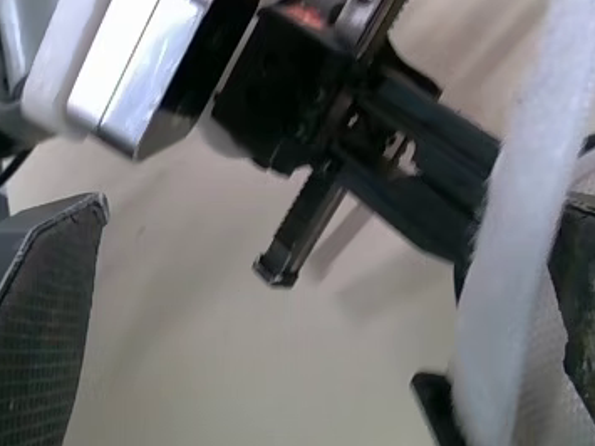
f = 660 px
Input: Guess how far the loose white strap near (x=535, y=175) is from the lens. Answer in cm. Just the number.
Output: 8.5
Input: What's the range from the camera to the point at (x=398, y=109), in cm? Just the number.
Output: 16.0
Input: Give me the range from the camera to the point at (x=314, y=143). Answer in cm. Just the number.
Output: 16.0
Input: I want to know how far the point at (x=538, y=158) is from the camera. Answer in cm. Just the number.
Output: 8.5
Input: Tell me how far into the scene the point at (x=473, y=76) sits, measured from the camera. Answer in cm. Just the number.
Output: 23.3
Input: Need depth of the point at (x=354, y=145) from the camera. Answer in cm. Just the number.
Output: 16.8
